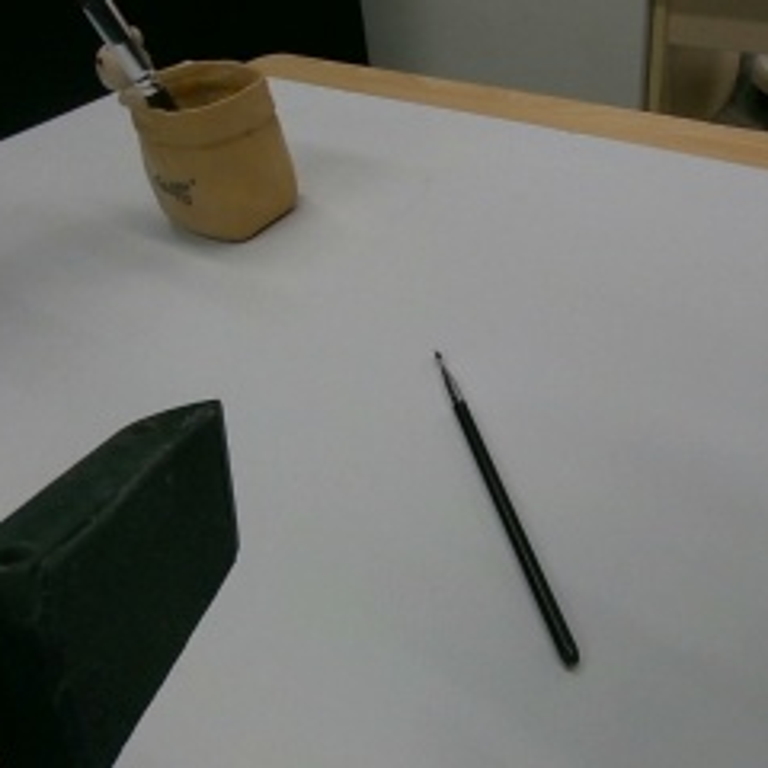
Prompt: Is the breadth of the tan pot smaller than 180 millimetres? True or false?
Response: true

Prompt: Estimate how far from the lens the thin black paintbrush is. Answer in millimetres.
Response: 241

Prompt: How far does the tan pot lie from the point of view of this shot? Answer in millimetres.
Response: 362

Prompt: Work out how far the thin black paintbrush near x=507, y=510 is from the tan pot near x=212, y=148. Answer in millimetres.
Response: 255

